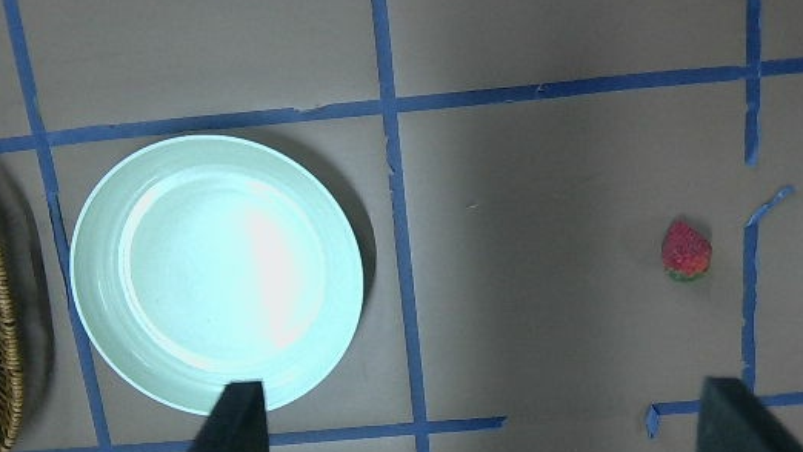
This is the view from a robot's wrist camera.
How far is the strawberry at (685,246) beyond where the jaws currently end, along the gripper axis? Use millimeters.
approximately 314 mm

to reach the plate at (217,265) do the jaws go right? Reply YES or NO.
NO

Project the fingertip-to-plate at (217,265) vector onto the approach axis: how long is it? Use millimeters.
approximately 329 mm

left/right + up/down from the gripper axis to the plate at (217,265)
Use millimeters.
left by 165 mm and down by 59 mm

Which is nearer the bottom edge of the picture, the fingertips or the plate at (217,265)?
the fingertips

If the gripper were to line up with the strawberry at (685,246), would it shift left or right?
right

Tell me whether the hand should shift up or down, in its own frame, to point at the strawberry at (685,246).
down

